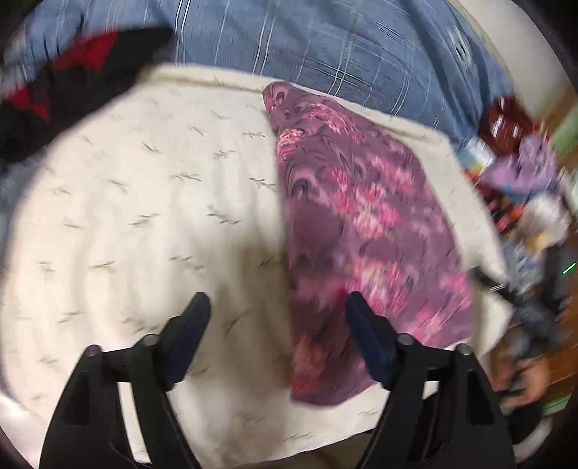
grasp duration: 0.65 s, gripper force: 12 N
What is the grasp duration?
The grasp duration is 0.65 s.

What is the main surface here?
It is a cream sheet with a small printed pattern.

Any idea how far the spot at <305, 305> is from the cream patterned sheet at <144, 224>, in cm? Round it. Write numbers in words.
thirteen centimetres

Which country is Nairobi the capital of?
Kenya

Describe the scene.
A folded purple floral cloth lies on a cream patterned sheet, with blue fabric behind it. Two black gripper fingers reach in from the bottom edge. More fabric is visible around the edges, including something dark at the upper left.

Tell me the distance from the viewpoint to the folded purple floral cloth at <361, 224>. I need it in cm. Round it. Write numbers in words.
sixteen centimetres

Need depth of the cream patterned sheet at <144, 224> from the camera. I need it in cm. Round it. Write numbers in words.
fourteen centimetres

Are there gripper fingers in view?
Yes, two black gripper fingers are in view.

